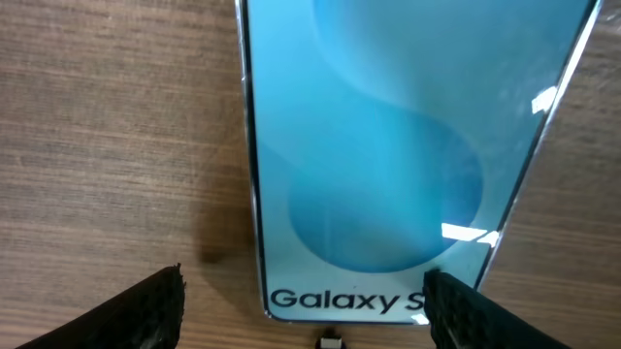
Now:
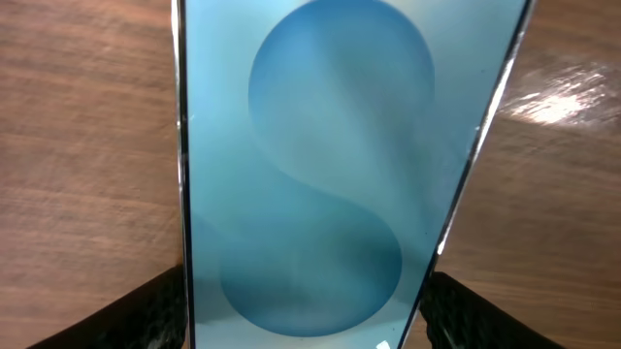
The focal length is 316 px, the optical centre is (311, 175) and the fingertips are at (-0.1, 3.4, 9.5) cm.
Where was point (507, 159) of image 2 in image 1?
[579, 84]
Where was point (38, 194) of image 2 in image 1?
[82, 132]
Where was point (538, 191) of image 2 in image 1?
[611, 121]
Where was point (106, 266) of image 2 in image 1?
[150, 206]
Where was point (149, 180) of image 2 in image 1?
[189, 116]
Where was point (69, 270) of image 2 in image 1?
[116, 211]
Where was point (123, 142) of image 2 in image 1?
[161, 74]
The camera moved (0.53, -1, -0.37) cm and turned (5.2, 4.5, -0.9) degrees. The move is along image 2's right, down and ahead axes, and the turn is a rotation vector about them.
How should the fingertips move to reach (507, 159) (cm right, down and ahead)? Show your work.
In image 1: (579, 84)
Lens distortion: small
Corrected for the turn = (579, 84) rotated by (-5.2, -4.5, 0.9) degrees = (535, 122)
Disparity in y = 122 − 159 = -37 px
Pixels from centre = 122 − 175 = -53 px
Depth = (focal length × move down − pixels from centre × move ahead) ÷ disparity = (316 × (-1) − (-53) × (-0.37)) ÷ (-37) = (-316 − 19.61) ÷ (-37) = -335.61 ÷ (-37) = 9.1 cm
Right of the camera = (x − centre x) × depth ÷ focal length = (507 − 311) × 9.1 ÷ 316 = 5.6 cm
Down from the camera = (y − centre y) × depth ÷ focal length = (159 − 175) × 9.1 ÷ 316 = -0.5 cm
Offset = (right, down, depth) − fingertips = (5.6, -0.5, 9.1) − (-0.1, 3.4, 9.5) = (5.7, -3.9, -0.4) cm
Between the fingers? no
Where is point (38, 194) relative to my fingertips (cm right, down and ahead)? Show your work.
In image 1: (82, 132)
Lens distortion: small
Corrected for the turn = (82, 132) rotated by (-5.2, -4.5, 0.9) degrees = (45, 155)
Disparity in y = 155 − 194 = -39 px
Pixels from centre = 155 − 175 = -20 px
Depth = (focal length × move down − pixels from centre × move ahead) ÷ disparity = (316 × (-1) − (-20) × (-0.37)) ÷ (-39) = (-316 − 7.4) ÷ (-39) = -323.4 ÷ (-39) = 8.3 cm
Right of the camera = (x − centre x) × depth ÷ focal length = (38 − 311) × 8.3 ÷ 316 = -7.2 cm
Down from the camera = (y − centre y) × depth ÷ focal length = (194 − 175) × 8.3 ÷ 316 = 0.5 cm
Offset = (right, down, depth) − fingertips = (-7.2, 0.5, 8.3) − (-0.1, 3.4, 9.5) = (-7.1, -2.9, -1.2) cm
Between the fingers? no
